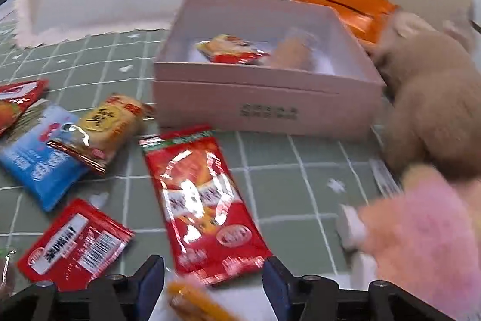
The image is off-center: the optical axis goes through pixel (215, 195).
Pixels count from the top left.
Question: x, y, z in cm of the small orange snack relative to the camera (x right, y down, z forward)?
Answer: (-0.5, 7.3, 17.1)

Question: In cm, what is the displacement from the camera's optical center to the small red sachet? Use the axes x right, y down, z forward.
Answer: (-9.5, 4.1, 20.6)

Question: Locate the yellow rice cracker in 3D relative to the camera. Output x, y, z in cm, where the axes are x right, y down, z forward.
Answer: (-8.4, -4.8, 24.6)

